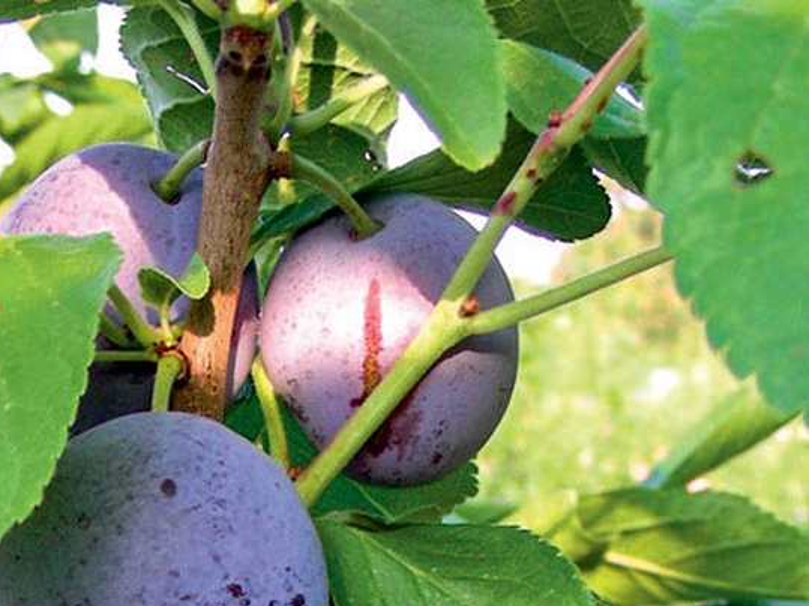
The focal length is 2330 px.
Q: The plum near (368,333) is how far from the camera? Answer in a sentence.
A: The z-distance from the camera to the plum near (368,333) is 13.9 in.
Q: Does the plum stem near (472,272) sit beyond the 30 in mark from the camera? Answer yes or no.
A: No
Q: The point at (182,549) vs the point at (718,266): is the first one nearer the camera? Answer yes or no.
A: No
Q: camera to the point at (389,341) distance pls
Answer in a sentence.
A: The point at (389,341) lies at roughly 13.9 in from the camera.
Q: If I'm looking through this camera, how far away is the point at (230,174)? Answer in a sentence.
A: The camera is separated from the point at (230,174) by 13.5 in.
